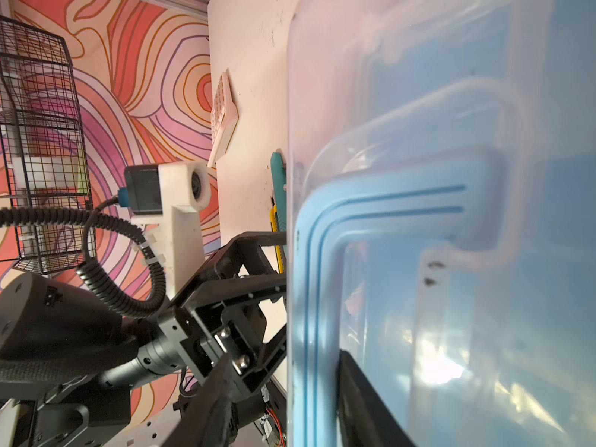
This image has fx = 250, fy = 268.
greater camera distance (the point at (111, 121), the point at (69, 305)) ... point at (111, 121)
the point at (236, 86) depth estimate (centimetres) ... 46.9
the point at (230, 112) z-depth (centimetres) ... 45.5
